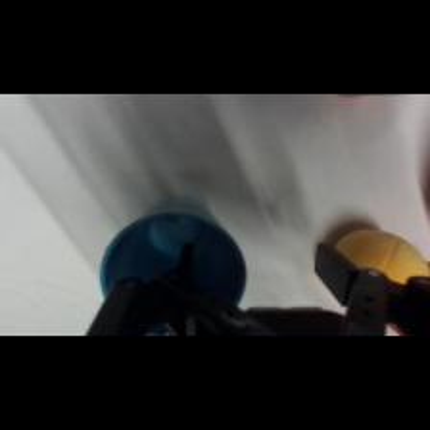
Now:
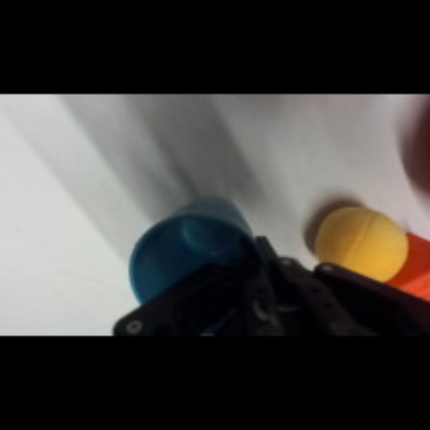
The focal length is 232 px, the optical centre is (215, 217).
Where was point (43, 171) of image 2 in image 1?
[25, 166]
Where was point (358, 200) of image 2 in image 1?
[373, 223]
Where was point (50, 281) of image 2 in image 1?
[22, 294]
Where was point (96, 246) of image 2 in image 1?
[83, 256]
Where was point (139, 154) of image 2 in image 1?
[143, 155]
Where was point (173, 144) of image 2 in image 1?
[183, 148]
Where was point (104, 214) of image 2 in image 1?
[96, 219]
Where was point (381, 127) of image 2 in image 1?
[403, 149]
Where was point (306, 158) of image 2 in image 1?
[325, 174]
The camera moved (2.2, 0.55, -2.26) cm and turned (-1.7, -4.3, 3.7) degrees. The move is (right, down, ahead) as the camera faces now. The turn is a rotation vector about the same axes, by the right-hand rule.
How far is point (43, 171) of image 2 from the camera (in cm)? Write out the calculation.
In image 1: (25, 166)
Lens distortion: small
Corrected for the turn = (25, 166) rotated by (1.7, 4.3, -3.7) degrees = (49, 173)
Shift in x = 49 - 43 = 6 px, too small to triangulate
Depth: about 21.0 cm
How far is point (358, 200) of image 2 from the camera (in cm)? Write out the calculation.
In image 1: (373, 223)
Lens distortion: small
Corrected for the turn = (373, 223) rotated by (1.7, 4.3, -3.7) degrees = (400, 205)
Shift in x = 400 - 358 = 42 px
Pixels from centre = 400 - 215 = 185 px
Depth = (focal length * move right - pixels from centre * move ahead) / shift = (232 * 2.2 - 185 * (-2.26)) / 42 = (510.4 - (-418.1)) / 42 = 928.5 / 42 = 22.1 cm
